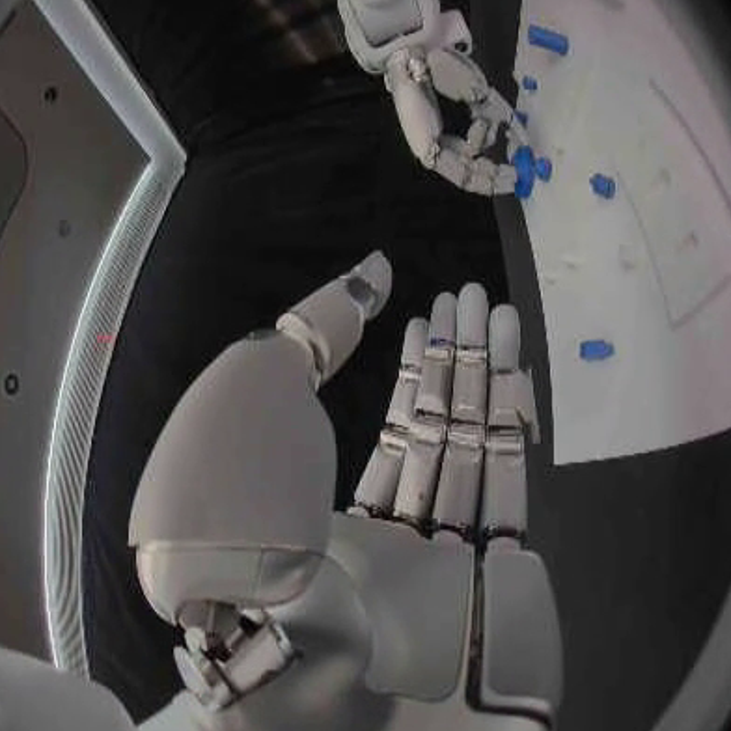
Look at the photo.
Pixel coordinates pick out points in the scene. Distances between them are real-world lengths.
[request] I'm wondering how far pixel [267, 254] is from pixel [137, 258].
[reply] 38.6 inches
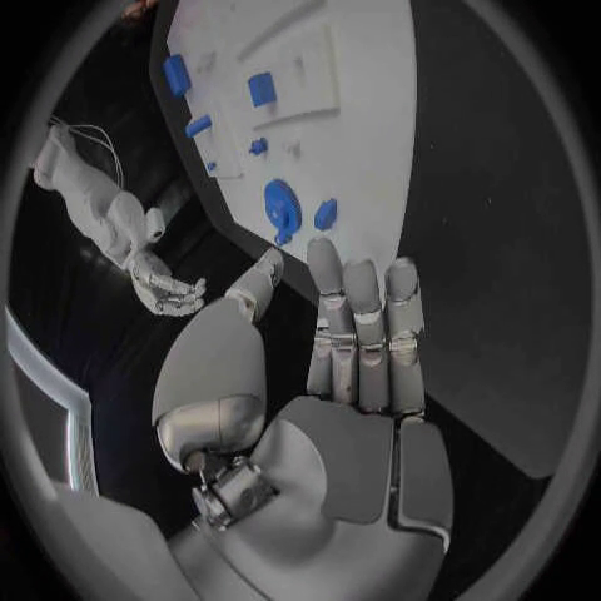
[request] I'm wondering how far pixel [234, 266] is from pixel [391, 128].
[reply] 39.1 inches
